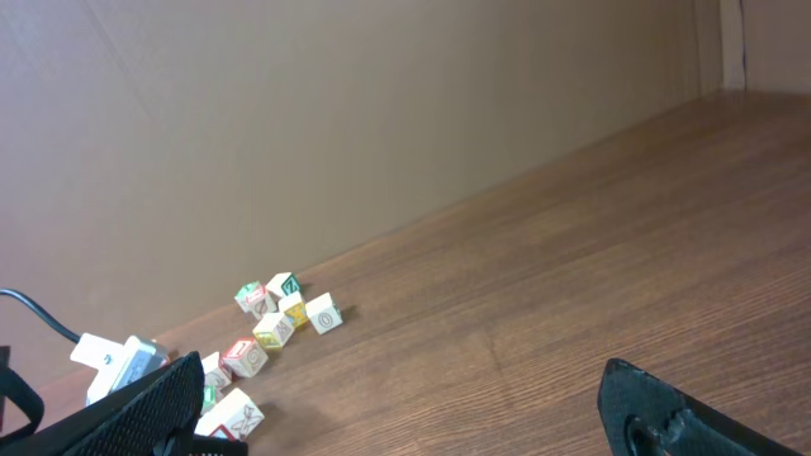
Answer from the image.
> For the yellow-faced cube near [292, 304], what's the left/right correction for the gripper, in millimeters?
left: 135 millimeters
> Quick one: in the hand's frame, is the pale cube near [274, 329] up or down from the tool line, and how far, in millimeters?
down: 233 millimeters
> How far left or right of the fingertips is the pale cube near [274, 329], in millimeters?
left: 149 millimeters
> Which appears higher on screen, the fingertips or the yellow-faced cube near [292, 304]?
the yellow-faced cube near [292, 304]
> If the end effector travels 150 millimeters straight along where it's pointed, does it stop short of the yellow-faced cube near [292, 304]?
yes
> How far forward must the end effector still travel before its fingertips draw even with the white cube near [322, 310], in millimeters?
308 millimeters
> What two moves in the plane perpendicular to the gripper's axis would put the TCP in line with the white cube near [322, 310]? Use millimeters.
left: 91 millimeters and down: 206 millimeters
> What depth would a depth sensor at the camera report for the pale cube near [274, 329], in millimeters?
473 millimeters
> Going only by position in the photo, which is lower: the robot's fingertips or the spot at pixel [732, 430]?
the spot at pixel [732, 430]
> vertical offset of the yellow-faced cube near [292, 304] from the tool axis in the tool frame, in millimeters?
down: 220 millimeters
